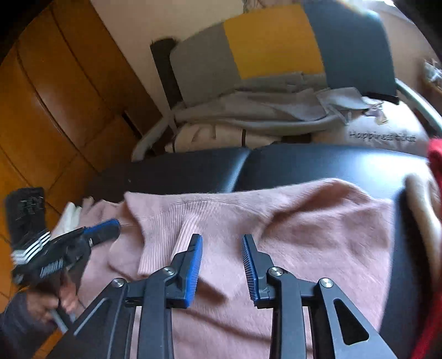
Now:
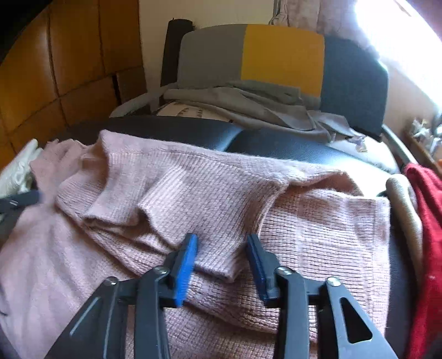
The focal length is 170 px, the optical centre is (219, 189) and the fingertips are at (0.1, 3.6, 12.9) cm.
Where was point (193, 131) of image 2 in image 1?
[203, 170]
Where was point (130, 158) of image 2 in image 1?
[157, 219]
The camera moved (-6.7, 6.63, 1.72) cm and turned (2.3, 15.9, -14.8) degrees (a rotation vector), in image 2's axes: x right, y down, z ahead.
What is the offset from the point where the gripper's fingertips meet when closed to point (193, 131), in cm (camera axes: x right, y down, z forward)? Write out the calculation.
In image 1: (203, 170)
Lens distortion: too large to triangulate
Depth ~ 30.7 cm
Right of the camera ~ -5.0 cm
Down from the camera ~ -11.1 cm
Offset = (right, down, depth) - fingertips = (-5.0, -11.1, 30.7) - (0.1, 3.6, 12.9) = (-5.1, -14.7, 17.8) cm
Would closing now pinch that exact spot? no
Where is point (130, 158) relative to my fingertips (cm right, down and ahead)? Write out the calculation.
In image 1: (157, 219)
Lens distortion: too large to triangulate
Depth ~ 19.0 cm
Right of the camera ~ -11.2 cm
Down from the camera ~ -3.9 cm
Offset = (right, down, depth) - fingertips = (-11.2, -3.9, 19.0) - (0.1, 3.6, 12.9) = (-11.3, -7.5, 6.1) cm
Would closing now pinch that exact spot? no
